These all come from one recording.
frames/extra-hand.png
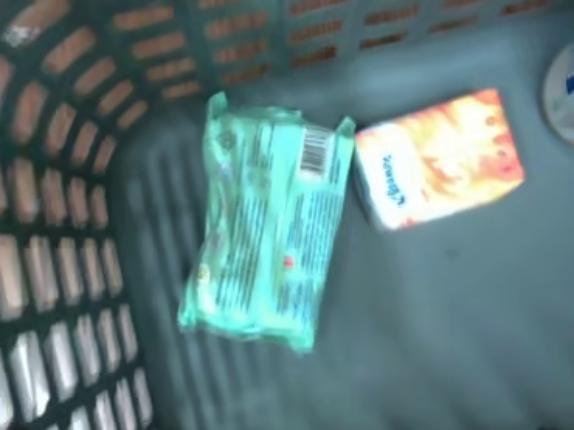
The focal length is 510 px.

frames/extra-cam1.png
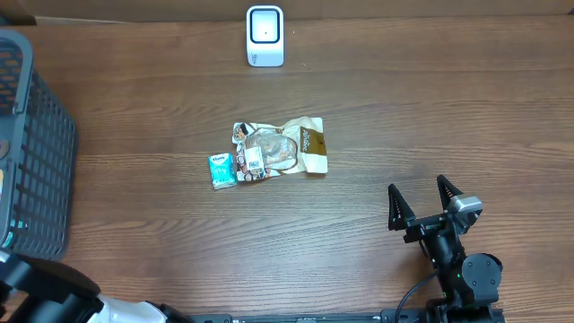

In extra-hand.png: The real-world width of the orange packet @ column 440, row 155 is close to 0.056 m.
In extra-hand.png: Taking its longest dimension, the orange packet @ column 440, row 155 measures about 0.079 m.
